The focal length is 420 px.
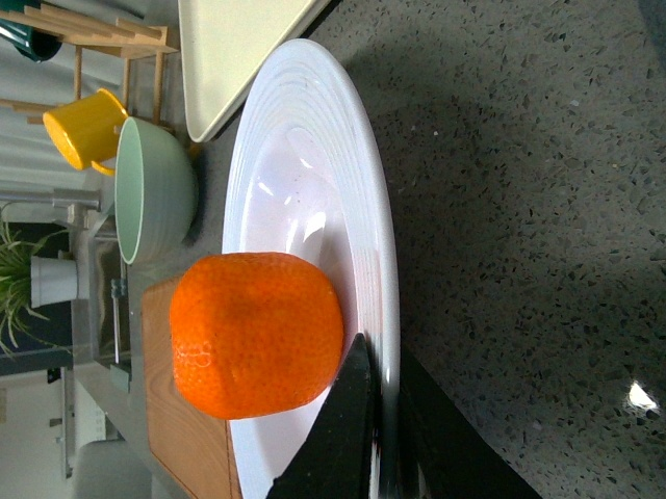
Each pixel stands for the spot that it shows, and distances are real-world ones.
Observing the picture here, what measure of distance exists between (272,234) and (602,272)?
0.512 feet

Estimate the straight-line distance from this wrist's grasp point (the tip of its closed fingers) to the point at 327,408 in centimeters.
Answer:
2.8

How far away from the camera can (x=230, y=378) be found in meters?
0.14

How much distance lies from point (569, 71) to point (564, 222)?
0.04 metres

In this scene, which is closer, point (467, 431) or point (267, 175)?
point (467, 431)

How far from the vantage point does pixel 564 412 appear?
0.12m

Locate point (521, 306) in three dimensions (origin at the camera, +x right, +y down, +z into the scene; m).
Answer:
(0.059, 0.016, 0.130)

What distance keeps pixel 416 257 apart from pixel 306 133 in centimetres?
6.9

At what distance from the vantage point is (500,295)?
0.14 meters

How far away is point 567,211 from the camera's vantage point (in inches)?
4.66

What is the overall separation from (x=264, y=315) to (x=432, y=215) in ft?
0.24

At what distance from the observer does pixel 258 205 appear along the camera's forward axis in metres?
0.22

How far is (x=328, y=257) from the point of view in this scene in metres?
0.19

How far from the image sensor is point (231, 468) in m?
0.31

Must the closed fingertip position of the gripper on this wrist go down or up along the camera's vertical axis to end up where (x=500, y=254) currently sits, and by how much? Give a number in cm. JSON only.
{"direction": "up", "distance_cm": 2.3}

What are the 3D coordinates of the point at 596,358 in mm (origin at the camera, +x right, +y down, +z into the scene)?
(72, 28, 112)

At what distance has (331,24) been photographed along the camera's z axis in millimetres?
214

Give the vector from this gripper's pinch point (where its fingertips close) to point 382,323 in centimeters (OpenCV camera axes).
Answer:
(0.2, -0.9, -1.9)

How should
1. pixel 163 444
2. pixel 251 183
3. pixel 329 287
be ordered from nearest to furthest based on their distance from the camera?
pixel 329 287 < pixel 251 183 < pixel 163 444

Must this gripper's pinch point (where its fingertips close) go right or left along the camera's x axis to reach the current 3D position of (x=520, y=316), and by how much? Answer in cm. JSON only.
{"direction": "right", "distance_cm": 5.1}

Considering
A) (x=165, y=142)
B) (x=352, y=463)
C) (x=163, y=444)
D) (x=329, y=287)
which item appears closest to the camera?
(x=352, y=463)

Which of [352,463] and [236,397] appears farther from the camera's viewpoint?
[236,397]

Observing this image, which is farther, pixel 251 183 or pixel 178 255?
pixel 178 255

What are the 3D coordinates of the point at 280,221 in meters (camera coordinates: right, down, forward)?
(-0.028, -0.017, 0.219)

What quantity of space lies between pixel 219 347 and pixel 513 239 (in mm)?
103

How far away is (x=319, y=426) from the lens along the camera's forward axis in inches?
2.75

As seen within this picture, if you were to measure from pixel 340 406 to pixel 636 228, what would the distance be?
0.289 feet
